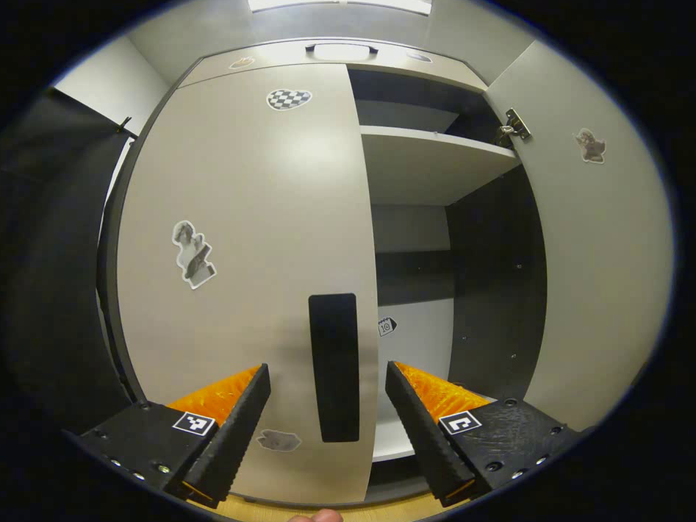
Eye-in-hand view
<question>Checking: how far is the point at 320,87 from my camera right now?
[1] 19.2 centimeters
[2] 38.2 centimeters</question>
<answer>1</answer>
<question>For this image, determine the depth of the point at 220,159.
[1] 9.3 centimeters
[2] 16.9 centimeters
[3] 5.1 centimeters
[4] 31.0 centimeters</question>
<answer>2</answer>
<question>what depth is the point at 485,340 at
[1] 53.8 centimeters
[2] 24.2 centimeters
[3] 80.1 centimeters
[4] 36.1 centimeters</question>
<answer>4</answer>
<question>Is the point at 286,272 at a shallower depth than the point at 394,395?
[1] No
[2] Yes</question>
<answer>1</answer>
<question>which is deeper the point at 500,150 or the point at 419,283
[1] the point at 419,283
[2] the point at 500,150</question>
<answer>1</answer>
